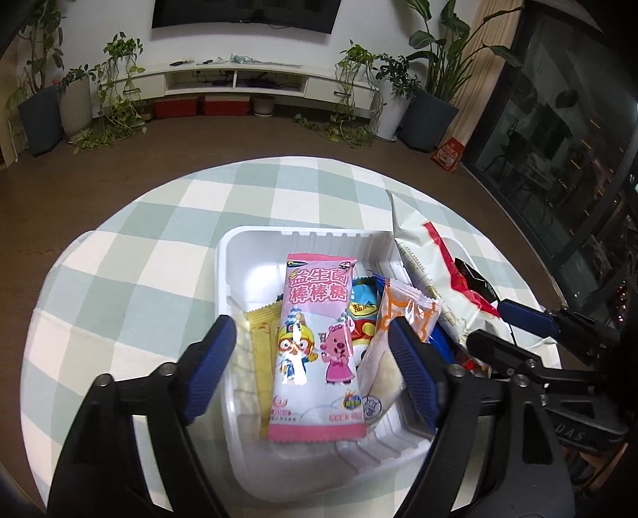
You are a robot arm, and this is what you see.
> Which is nearest the camera out of the long white-and-red packet at pixel (423,271) and the spot at pixel (298,365)?
Looking at the long white-and-red packet at pixel (423,271) and the spot at pixel (298,365), the camera sits closer to the spot at pixel (298,365).
> Estimate the distance between the camera and the white plastic tray at pixel (223,255).
From where the picture was taken, the white plastic tray at pixel (223,255) is about 176 mm away.
> Where along the depth axis is the pink cartoon-print packet at pixel (315,351), counting from the camera?
The range from the camera to the pink cartoon-print packet at pixel (315,351) is 129 mm.
